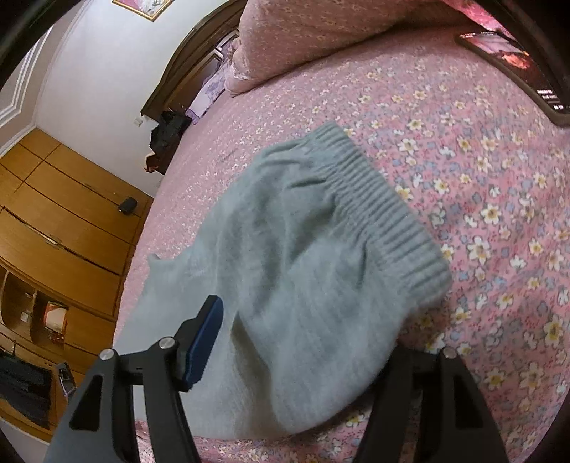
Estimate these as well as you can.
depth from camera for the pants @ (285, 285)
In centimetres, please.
~10.8 centimetres.

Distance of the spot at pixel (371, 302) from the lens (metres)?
~0.071 metres.

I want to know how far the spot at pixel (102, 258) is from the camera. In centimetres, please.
~145.1 centimetres.

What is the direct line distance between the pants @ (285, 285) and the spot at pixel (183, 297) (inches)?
~5.0 inches.

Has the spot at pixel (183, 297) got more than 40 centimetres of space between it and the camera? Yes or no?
No.

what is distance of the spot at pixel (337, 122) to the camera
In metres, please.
~0.158 metres.

